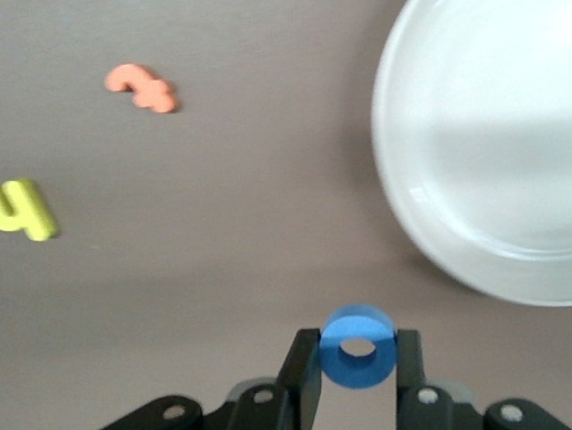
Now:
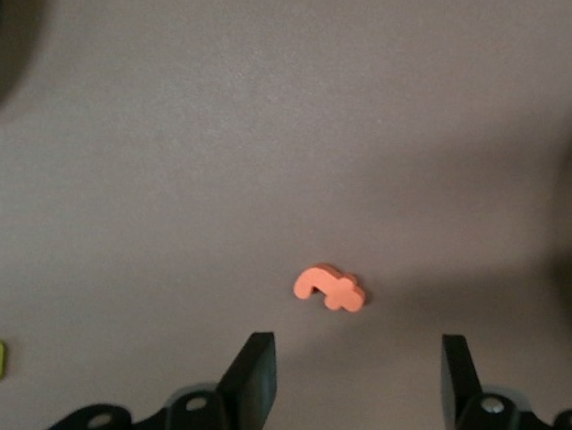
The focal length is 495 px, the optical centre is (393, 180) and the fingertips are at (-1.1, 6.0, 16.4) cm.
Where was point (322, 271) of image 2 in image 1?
[136, 70]
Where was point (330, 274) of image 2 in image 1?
[142, 75]
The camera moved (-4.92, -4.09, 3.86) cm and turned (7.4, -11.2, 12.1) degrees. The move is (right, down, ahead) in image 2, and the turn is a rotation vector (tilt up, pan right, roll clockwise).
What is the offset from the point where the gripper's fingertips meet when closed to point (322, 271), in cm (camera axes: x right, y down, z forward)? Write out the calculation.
In image 1: (136, 70)
Lens distortion: small
Without the rotation = (136, 70) rotated by (-7.4, 11.2, -12.1) degrees = (242, 182)
Parallax in y = 182 - 271 = -89 px
Pixels from centre = 182 - 180 = 2 px
Depth = (focal length * move down - pixels from centre * move ahead) / parallax = (495 * (-4.09) - 2 * 3.86) / (-89) = (-2024.55 - 7.72) / (-89) = -2032.27 / (-89) = 22.8 cm
Right of the camera = (x - centre x) * depth / focal length = (322 - 393) * 22.8 / 495 = -3.3 cm
Down from the camera = (y - centre y) * depth / focal length = (271 - 180) * 22.8 / 495 = 4.2 cm
From the fingertips = (right, down, depth) - fingertips = (-3.3, 4.2, 22.8) - (-1.1, 6.0, 16.4) = (-2.2, -1.8, 6.4) cm
Is that point where the fingertips would close? no
